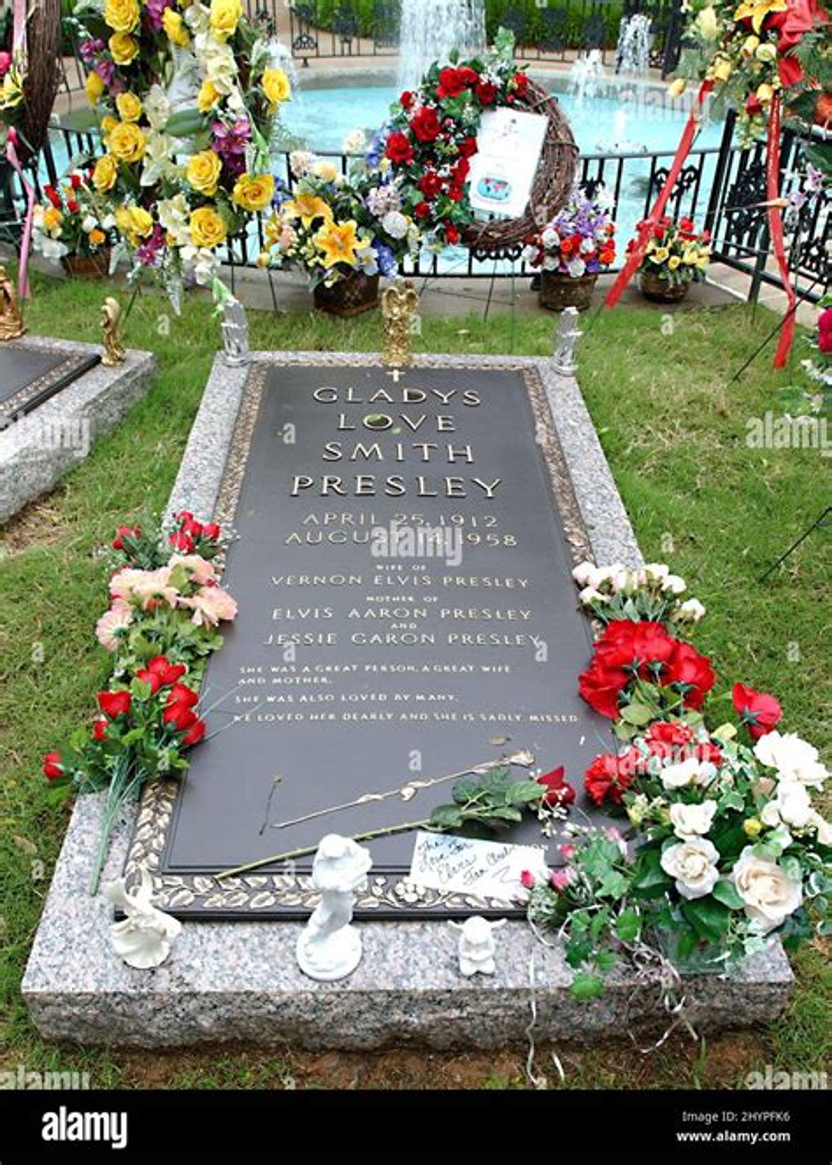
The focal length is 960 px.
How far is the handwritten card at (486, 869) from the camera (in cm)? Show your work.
Opposite edges: (412, 857), (545, 874)
Actual size ≈ 34.6 cm
Size in pixels = √((545 - 412)² + (874 - 857)²) = 134 px
Depth = focal length · actual size / size in pixels = 960 · 34.6 / 134 = 247.9 cm
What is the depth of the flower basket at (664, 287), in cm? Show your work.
Opposite edges: (638, 283), (686, 296)
Actual size ≈ 32.9 cm
Size in pixels = √((686 - 638)² + (296 - 283)²) = 50 px
Depth = focal length · actual size / size in pixels = 960 · 32.9 / 50 = 631.7 cm
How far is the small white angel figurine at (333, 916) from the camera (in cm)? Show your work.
Opposite edges: (352, 838), (322, 982)
Actual size ≈ 33.8 cm
Size in pixels = √((352 - 322)² + (982 - 838)²) = 147 px
Depth = focal length · actual size / size in pixels = 960 · 33.8 / 147 = 220.7 cm
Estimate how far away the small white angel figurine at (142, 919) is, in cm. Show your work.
Opposite edges: (144, 878), (144, 970)
Actual size ≈ 21.2 cm
Size in pixels = 970 - 878 = 92 px
Depth = focal length · actual size / size in pixels = 960 · 21.2 / 92 = 221.2 cm
